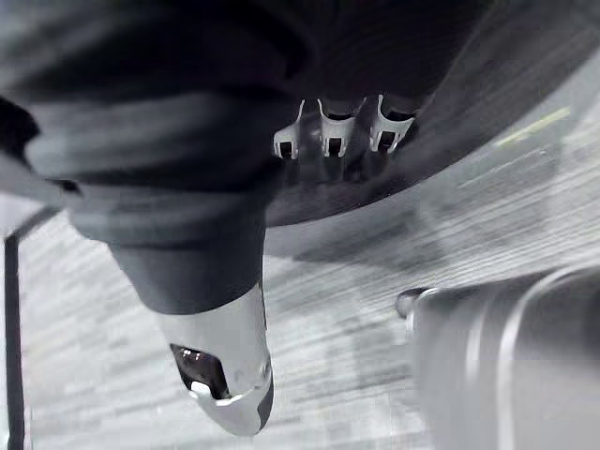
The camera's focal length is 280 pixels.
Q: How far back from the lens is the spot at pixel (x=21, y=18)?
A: 1.5in.
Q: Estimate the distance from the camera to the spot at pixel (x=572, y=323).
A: 4.7in.
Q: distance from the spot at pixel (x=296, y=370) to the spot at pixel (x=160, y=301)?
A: 23.4in.
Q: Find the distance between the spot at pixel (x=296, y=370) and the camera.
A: 23.3in.
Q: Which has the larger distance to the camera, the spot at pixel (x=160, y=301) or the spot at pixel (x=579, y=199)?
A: The spot at pixel (x=579, y=199).
